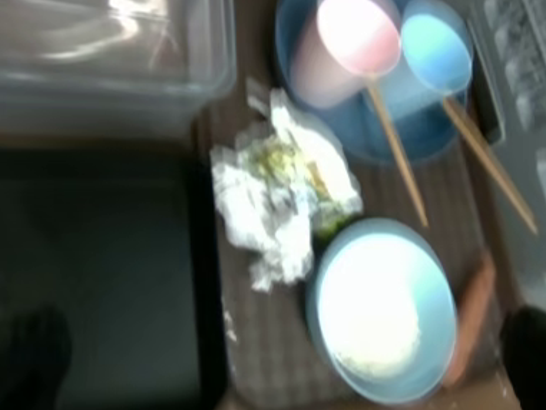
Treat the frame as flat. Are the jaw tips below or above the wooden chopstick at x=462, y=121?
Below

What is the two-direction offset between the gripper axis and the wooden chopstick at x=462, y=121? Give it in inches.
Right 6.4in and down 3.2in

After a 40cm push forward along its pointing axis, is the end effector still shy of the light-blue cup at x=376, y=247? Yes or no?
No

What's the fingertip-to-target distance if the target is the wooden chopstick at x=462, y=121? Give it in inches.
Roughly 14.9in

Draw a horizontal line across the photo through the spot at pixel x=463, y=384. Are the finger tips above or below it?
Above

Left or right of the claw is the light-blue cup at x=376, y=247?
Right

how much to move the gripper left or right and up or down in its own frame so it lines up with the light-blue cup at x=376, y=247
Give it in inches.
Right 2.9in and down 6.0in

